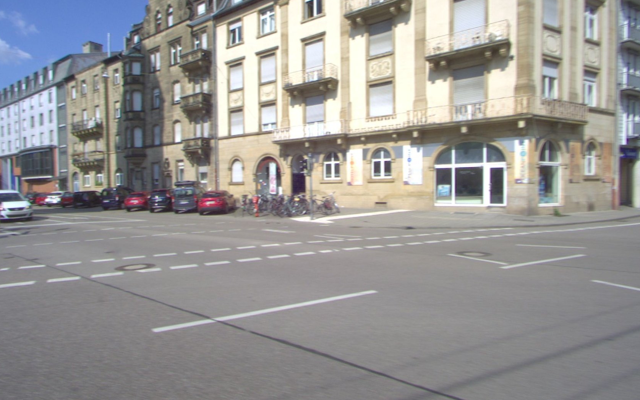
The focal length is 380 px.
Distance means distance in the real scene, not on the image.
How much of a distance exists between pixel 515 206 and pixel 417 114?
6.87 metres

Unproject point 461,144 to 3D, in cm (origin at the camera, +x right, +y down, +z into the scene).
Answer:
(764, -287, 2065)

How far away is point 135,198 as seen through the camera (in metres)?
28.3

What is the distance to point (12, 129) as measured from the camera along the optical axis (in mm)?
62705

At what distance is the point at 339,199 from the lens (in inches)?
985

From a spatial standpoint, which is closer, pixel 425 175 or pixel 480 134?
pixel 480 134

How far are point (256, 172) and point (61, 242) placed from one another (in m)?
18.2

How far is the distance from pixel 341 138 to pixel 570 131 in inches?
488

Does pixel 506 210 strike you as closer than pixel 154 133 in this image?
Yes

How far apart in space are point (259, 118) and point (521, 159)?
18.3 metres

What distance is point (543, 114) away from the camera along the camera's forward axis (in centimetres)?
1932

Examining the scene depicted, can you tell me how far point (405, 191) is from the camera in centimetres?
2237

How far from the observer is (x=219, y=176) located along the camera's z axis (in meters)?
31.8

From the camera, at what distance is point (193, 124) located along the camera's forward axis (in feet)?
110

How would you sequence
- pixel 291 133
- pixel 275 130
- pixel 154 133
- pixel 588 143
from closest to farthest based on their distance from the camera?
pixel 588 143
pixel 291 133
pixel 275 130
pixel 154 133

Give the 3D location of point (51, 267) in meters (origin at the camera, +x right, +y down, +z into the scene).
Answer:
(-5.61, 1.35, 7.60)

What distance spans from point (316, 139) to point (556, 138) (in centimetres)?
1340

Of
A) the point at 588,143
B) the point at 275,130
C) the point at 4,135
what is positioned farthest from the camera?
the point at 4,135

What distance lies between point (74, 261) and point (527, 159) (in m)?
19.2

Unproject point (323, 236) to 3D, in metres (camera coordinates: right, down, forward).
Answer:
(0.09, 1.21, 12.86)

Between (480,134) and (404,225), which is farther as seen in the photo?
(480,134)

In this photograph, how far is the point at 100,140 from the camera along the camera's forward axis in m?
43.7

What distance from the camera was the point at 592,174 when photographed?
22384 mm
